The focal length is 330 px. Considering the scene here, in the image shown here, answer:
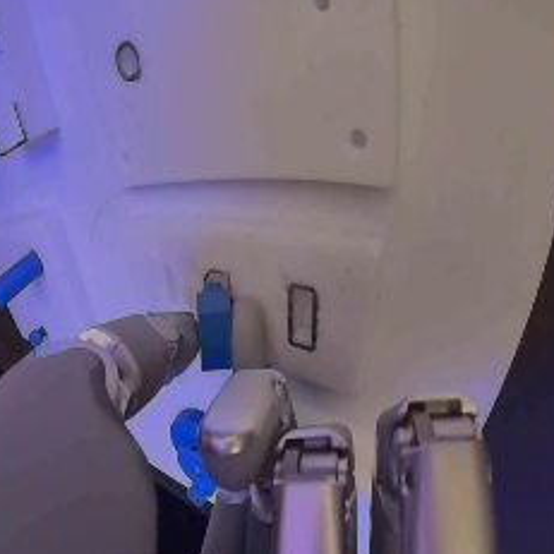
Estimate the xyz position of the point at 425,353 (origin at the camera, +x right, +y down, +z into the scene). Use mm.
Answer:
(57, 20, 121)

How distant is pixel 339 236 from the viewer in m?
0.113

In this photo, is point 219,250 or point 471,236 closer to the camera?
point 471,236

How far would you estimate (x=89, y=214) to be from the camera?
0.524 ft

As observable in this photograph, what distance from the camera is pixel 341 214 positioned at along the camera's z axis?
11.1 centimetres

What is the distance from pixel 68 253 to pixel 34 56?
9.9 cm

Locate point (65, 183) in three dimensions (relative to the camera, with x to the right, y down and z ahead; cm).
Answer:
(-11.0, -4.8, 15.6)

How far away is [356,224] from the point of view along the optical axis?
0.363 feet

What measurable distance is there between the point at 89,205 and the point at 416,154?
0.149 m

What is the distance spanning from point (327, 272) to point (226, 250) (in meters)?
0.040

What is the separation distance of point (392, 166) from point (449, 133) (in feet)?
0.062

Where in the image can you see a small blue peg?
(214, 322)

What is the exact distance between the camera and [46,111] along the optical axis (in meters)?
0.132

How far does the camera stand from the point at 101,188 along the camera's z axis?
0.148 m

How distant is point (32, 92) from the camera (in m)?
0.125

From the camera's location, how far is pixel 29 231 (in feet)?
0.597
